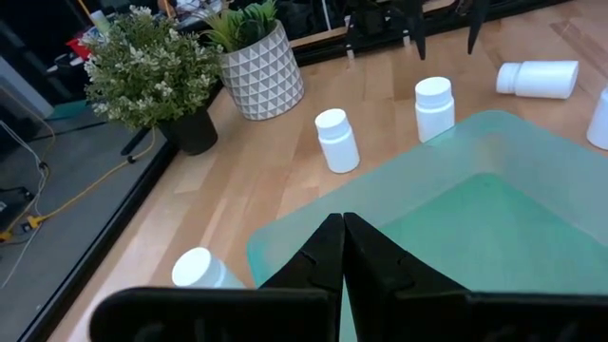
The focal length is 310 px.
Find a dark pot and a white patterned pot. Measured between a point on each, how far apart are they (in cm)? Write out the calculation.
Dark pot: at (191, 132), depth ≈ 48.5 cm
White patterned pot: at (260, 70), depth ≈ 47.2 cm
Difference in the image plane ≈ 14.5 cm
Depth difference = 48.5 − 47.2 = 1.3 cm
Total distance = √(difference in the image plane² + depth difference²) = √(14.5² + 1.3²) = 14.6 cm
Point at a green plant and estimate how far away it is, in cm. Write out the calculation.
Position in the image: (153, 70)
Edges: (84, 45), (207, 98)
Span in pixels = √((207 − 84)² + (98 − 45)²) = 134 px
True span ≈ 17.3 cm
Depth = focal length × true span ÷ span in pixels = 310 × 17.3 ÷ 134 = 40.0 cm
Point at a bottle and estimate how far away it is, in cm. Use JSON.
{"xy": [433, 88], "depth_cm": 31.8}
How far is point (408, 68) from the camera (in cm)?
50.2
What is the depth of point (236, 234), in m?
0.35
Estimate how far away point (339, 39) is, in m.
0.65
